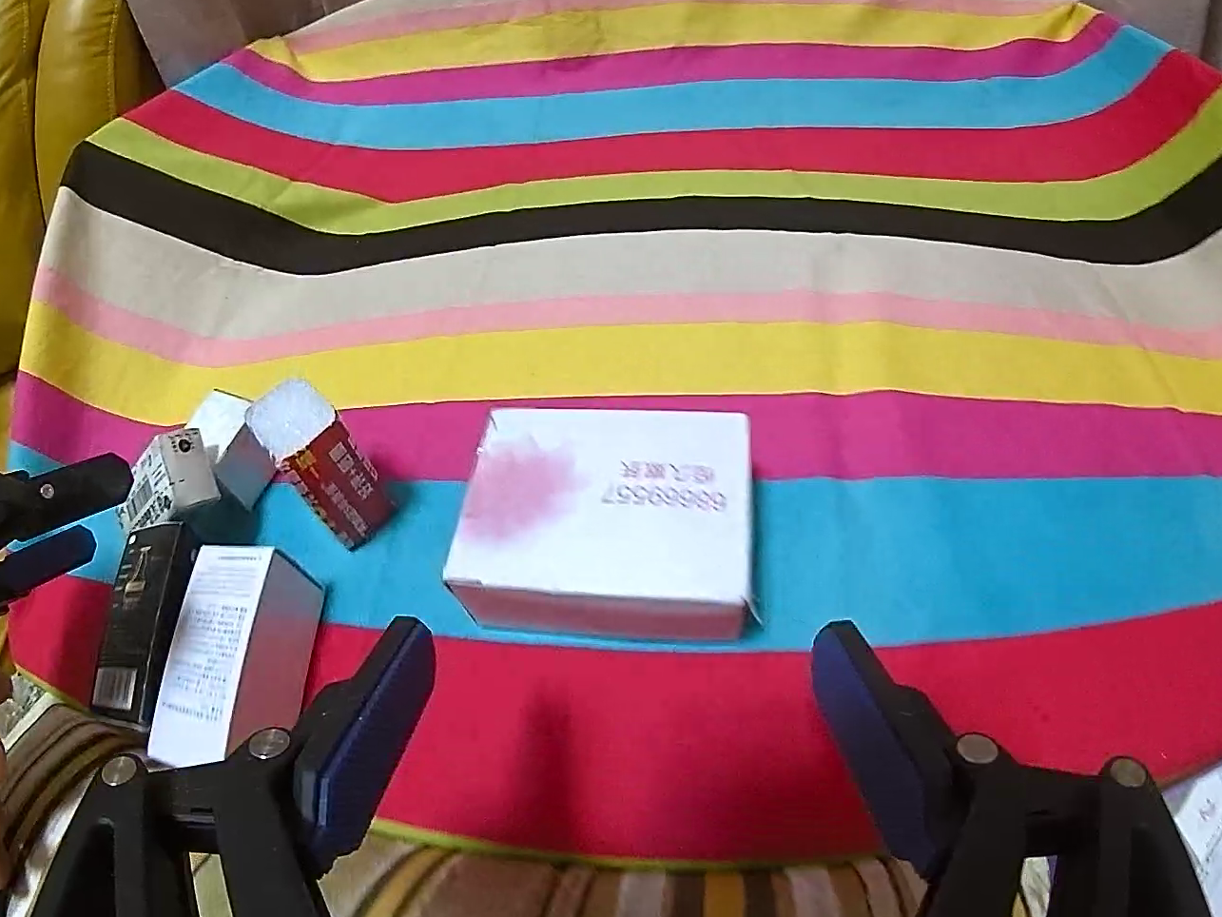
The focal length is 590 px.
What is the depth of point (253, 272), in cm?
32.6
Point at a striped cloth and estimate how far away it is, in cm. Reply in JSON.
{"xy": [998, 265], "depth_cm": 27.2}
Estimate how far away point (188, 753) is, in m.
0.126
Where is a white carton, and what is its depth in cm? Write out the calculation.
Location: (611, 523)
Edges: (460, 520), (750, 527)
Span in pixels = sqrt((750 - 460)^2 + (527 - 520)^2) = 290 px
Actual span: about 8.5 cm
Distance from the camera = focal length * actual span / span in pixels = 590 * 8.5 / 290 = 17.3 cm
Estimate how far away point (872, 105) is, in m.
0.376
